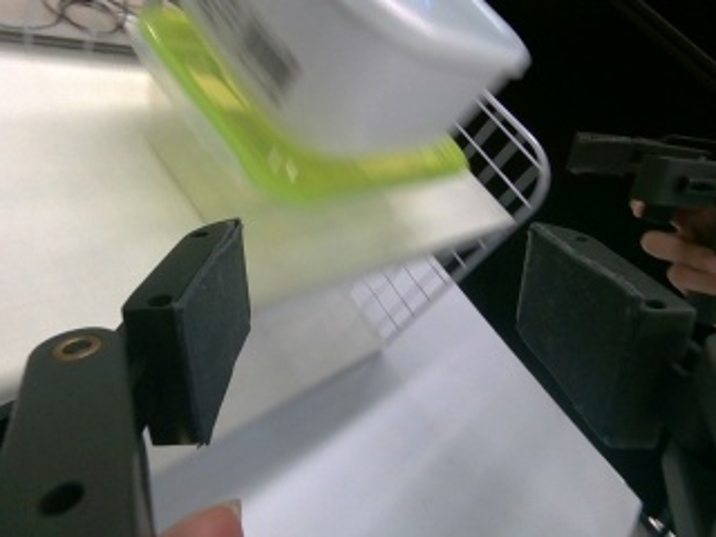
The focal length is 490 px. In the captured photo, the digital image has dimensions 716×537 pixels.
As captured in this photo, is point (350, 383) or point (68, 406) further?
point (350, 383)

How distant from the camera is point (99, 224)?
0.18m

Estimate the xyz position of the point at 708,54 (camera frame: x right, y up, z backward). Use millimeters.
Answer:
(657, 401, -909)

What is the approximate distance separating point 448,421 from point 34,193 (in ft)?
1.39

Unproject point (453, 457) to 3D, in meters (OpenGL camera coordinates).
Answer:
(0.091, -0.182, -0.466)

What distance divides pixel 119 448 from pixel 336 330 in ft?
1.37

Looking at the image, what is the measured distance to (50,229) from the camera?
0.17 m

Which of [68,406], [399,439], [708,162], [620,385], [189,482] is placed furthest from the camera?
[399,439]

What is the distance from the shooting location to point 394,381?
48.9 cm

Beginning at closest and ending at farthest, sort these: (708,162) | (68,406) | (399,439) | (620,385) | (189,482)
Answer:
(68,406), (620,385), (708,162), (189,482), (399,439)

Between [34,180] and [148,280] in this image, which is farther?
[34,180]

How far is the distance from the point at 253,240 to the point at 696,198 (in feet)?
0.77

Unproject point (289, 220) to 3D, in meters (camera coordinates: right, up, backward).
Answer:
(-0.032, 0.023, -0.230)

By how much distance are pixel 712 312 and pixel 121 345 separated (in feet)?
1.20

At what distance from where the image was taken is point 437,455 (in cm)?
45.9

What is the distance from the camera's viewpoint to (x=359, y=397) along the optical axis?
1.483ft

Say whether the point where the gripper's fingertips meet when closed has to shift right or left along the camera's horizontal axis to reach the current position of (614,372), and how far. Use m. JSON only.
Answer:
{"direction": "right", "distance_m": 0.034}

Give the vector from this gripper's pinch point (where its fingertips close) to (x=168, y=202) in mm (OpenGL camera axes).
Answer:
(-89, 30, -92)

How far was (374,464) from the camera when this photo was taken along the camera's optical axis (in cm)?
41.5

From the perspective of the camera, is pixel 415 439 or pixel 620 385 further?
pixel 415 439

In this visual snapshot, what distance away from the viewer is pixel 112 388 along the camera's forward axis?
6.4cm

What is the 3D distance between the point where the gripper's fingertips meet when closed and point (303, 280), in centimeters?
10.5

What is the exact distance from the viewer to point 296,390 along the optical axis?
404mm

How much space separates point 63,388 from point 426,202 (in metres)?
0.28

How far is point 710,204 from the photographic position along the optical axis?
0.864 ft

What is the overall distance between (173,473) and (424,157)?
264 mm

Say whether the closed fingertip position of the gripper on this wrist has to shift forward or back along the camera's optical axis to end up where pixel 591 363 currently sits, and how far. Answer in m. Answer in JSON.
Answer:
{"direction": "back", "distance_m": 0.024}
